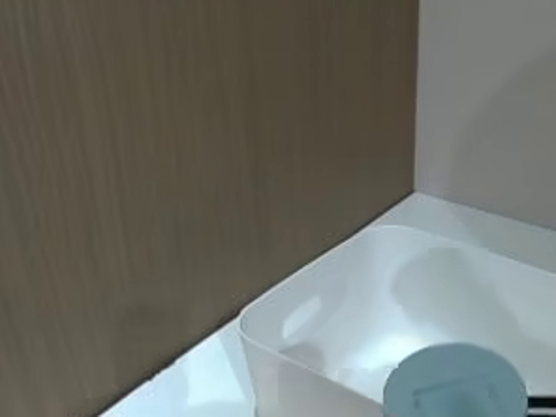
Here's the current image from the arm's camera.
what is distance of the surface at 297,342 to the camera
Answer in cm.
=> 58.9
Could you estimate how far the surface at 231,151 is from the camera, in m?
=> 0.667
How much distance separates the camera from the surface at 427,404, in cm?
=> 24.5
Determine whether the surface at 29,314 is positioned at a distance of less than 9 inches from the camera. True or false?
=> false
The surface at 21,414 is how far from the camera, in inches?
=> 22.5
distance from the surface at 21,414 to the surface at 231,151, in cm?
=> 26.4
